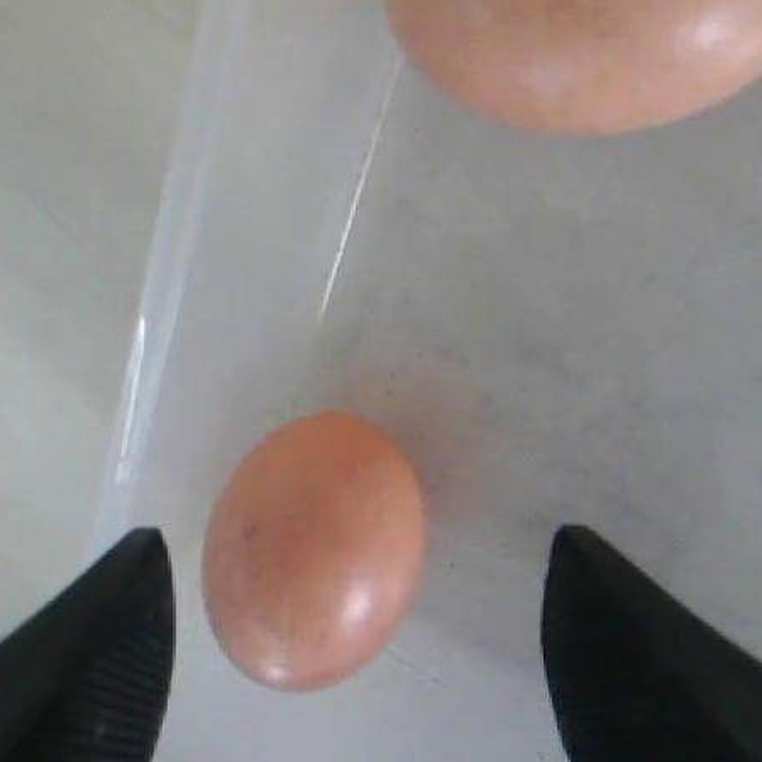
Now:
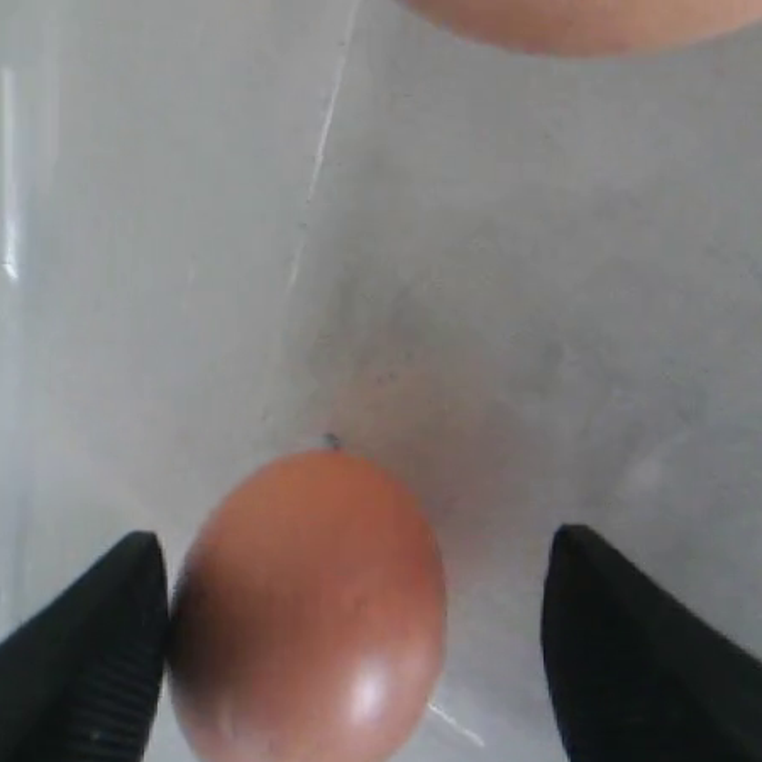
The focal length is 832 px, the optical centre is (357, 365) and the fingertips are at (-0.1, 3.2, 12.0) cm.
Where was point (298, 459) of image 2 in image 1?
[317, 417]
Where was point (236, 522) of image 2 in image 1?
[261, 465]
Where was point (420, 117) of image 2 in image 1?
[437, 172]
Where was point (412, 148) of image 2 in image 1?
[429, 194]
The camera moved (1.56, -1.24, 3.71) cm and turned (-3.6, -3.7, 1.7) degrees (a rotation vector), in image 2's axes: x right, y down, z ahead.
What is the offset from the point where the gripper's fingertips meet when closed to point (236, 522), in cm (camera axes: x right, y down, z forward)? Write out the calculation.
In image 1: (261, 465)
Lens distortion: small
Without the rotation = (261, 465) rotated by (3.6, 3.7, -1.7) degrees = (318, 414)
Shift in y = 414 − 522 = -108 px
Pixels from centre = 414 − 365 = 49 px
Depth = (focal length × move down − pixels from centre × move ahead) ÷ shift = (832 × (-1.24) − 49 × 3.71) ÷ (-108) = (-1031.68 − 181.79) ÷ (-108) = -1213.47 ÷ (-108) = 11.2 cm
Right of the camera = (x − centre x) × depth ÷ focal length = (236 − 357) × 11.2 ÷ 832 = -1.6 cm
Down from the camera = (y − centre y) × depth ÷ focal length = (522 − 365) × 11.2 ÷ 832 = 2.1 cm
Offset = (right, down, depth) − fingertips = (-1.6, 2.1, 11.2) − (-0.1, 3.2, 12.0) = (-1.5, -1.1, -0.8) cm
Between the fingers? maybe
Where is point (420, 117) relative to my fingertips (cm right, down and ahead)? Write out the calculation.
In image 1: (437, 172)
Lens distortion: small
Without the rotation = (437, 172) rotated by (3.6, 3.7, -1.7) degrees = (487, 111)
Shift in x = 487 − 420 = 67 px
Pixels from centre = 487 − 357 = 130 px
Depth = (focal length × move right − pixels from centre × move ahead) ÷ shift = (832 × 1.56 − 130 × 3.71) ÷ 67 = (1297.92 − 482.3) ÷ 67 = 815.62 ÷ 67 = 12.2 cm
Right of the camera = (x − centre x) × depth ÷ focal length = (420 − 357) × 12.2 ÷ 832 = 0.9 cm
Down from the camera = (y − centre y) × depth ÷ focal length = (117 − 365) × 12.2 ÷ 832 = -3.6 cm
Offset = (right, down, depth) − fingertips = (0.9, -3.6, 12.2) − (-0.1, 3.2, 12.0) = (1.0, -6.8, 0.2) cm
Between the fingers? no
